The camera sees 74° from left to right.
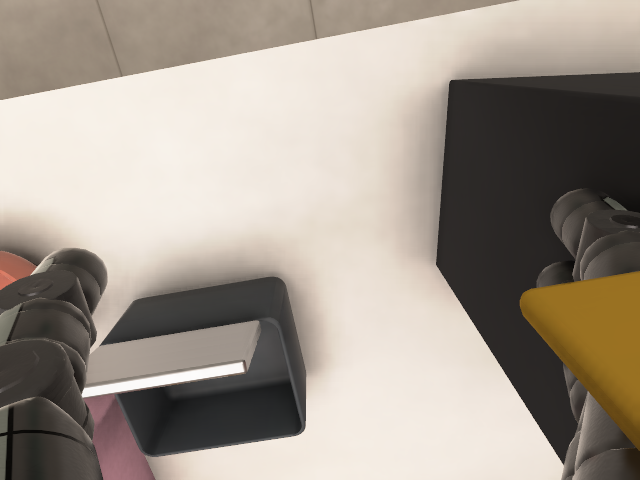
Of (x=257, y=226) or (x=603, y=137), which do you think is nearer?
(x=603, y=137)

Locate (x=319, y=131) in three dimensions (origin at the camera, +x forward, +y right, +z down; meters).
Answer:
(0.279, 0.000, -0.071)

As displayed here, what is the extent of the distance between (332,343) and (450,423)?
0.14 metres

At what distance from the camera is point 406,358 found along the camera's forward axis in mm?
349

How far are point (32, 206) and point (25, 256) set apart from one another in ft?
0.13

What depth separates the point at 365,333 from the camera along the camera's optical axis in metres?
0.34

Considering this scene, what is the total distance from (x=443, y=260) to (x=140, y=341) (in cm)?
20.2

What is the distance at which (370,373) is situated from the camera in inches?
13.93

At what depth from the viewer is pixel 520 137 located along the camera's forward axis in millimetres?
178

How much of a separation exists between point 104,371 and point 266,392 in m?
0.15

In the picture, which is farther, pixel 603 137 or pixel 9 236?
pixel 9 236

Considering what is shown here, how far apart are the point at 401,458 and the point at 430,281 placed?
0.18 metres

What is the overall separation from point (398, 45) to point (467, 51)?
0.04m

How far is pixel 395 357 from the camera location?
0.35m

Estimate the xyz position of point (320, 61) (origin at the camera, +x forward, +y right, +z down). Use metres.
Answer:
(0.263, 0.000, -0.110)

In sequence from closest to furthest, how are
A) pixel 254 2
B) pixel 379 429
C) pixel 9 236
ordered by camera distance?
pixel 9 236
pixel 379 429
pixel 254 2

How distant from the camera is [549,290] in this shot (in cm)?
6.2

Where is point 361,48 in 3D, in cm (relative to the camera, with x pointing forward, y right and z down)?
(26.0, 2.5, -11.7)

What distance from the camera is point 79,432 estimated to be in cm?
6.9

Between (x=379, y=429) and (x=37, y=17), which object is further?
(x=37, y=17)

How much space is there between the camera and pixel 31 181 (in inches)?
11.29

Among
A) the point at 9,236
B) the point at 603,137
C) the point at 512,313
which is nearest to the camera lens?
the point at 603,137

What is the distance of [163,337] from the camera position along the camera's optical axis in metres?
0.25
